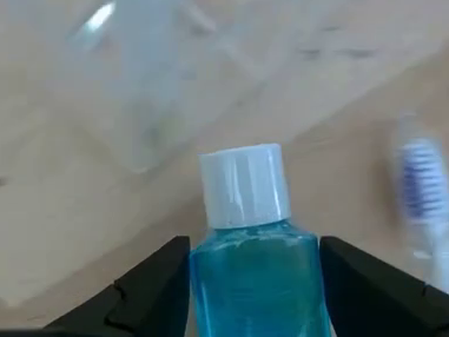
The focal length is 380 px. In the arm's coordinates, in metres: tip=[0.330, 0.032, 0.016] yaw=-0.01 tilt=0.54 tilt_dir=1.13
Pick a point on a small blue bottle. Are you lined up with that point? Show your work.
Small blue bottle: at (251, 291)
Going straight down, the gripper lands at: (254, 249)
Error right in the picture ≈ -0.005 m
Error up in the picture ≈ -0.010 m
Picture right, in the arm's axes = (cos(yaw), sin(yaw)) = (cos(-0.01), sin(-0.01)) = (1.000, -0.010)
Picture up, in the arm's axes = (-sin(yaw), cos(yaw)) = (0.010, 1.000)
Move = error right × picture right + error up × picture up = -0.005 × (1.000, -0.010) + (-0.010) × (0.010, 1.000) = (-0.005, -0.010) m
New position = tip + move = (0.330, 0.032) + (-0.005, -0.010) = (0.325, 0.022) m
Distance to move = √((-0.005)² + (-0.010)²) = 0.011 m
Lined up (within 0.02 m)? 0.011 < 0.02, so yes
